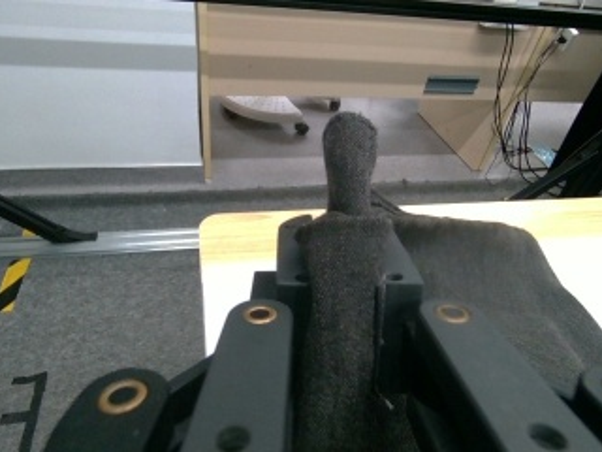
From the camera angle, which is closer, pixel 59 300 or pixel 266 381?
pixel 266 381

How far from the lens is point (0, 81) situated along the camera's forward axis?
1115mm

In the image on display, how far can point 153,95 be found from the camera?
48.84 inches

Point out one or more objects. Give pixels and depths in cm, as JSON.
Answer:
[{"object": "garment", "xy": [347, 283], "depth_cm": 8.4}]

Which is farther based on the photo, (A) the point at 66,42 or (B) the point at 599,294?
(A) the point at 66,42

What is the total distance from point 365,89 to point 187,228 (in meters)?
0.783

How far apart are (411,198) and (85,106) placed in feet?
3.816

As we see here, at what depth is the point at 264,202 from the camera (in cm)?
144.5

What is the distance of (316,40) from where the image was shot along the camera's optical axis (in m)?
1.294

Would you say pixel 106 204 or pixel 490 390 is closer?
pixel 490 390

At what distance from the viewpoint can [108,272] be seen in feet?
3.676

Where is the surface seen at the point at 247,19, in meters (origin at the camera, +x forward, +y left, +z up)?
(1.209, 0.161, 0.614)

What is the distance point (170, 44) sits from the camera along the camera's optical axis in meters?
1.158

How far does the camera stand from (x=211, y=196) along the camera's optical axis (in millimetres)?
1431

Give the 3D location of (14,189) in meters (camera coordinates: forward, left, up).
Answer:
(1.320, 0.953, 0.122)

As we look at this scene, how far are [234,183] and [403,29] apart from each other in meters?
0.774

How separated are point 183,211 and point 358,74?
755mm

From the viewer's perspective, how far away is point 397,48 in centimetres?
136.9
